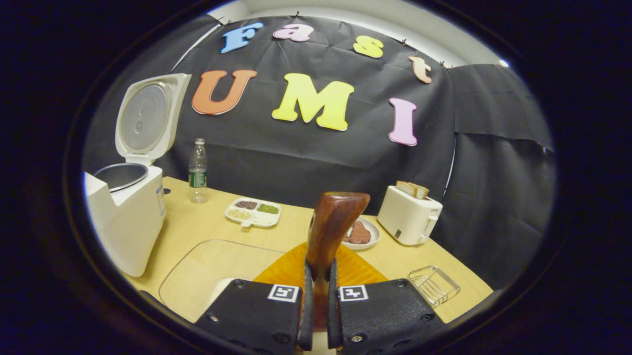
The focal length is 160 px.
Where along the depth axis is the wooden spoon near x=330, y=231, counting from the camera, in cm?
around 8.5 cm

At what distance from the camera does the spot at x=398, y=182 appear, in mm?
around 526 mm

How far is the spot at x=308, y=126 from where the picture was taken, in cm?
around 65.7 cm

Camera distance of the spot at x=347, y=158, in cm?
around 70.7 cm

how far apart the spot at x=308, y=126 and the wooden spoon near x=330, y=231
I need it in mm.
around 649 mm

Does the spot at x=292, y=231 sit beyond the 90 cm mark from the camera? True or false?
false

